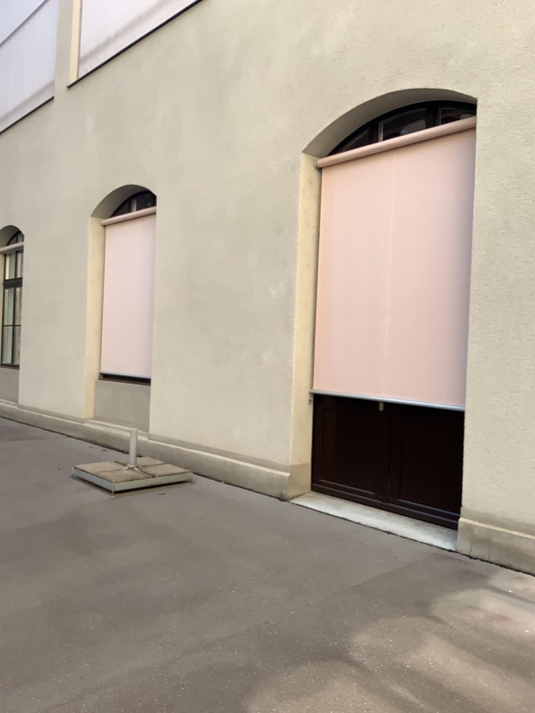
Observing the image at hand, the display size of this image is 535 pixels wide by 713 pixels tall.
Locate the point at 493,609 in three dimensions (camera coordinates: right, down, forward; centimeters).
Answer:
(120, 137, 321)

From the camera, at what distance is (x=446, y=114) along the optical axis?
15.2 feet

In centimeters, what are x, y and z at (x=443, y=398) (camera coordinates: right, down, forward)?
(131, 33, 449)

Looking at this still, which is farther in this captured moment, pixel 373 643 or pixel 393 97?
pixel 393 97

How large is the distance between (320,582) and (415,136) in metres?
3.42

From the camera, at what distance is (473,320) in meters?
4.09

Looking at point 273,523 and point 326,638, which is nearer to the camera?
point 326,638

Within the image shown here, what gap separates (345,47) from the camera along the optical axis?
4.97 m

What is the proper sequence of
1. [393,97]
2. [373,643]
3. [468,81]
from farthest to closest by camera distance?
[393,97] → [468,81] → [373,643]

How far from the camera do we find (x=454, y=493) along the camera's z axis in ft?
15.8

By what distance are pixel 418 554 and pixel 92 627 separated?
7.23 feet

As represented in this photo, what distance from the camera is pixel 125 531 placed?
425 cm

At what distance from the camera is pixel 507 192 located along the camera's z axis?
396 cm

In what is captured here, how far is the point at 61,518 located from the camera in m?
4.50

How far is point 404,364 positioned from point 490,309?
0.97m

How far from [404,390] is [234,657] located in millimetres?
2648

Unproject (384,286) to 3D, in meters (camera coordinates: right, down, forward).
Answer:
(0.96, -0.56, 4.95)

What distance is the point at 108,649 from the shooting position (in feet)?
8.82

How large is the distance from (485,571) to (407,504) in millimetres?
1073

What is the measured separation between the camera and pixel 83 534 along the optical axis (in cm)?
417

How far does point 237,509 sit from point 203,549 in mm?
964

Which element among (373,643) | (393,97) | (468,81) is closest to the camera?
(373,643)

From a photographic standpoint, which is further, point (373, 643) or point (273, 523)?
point (273, 523)
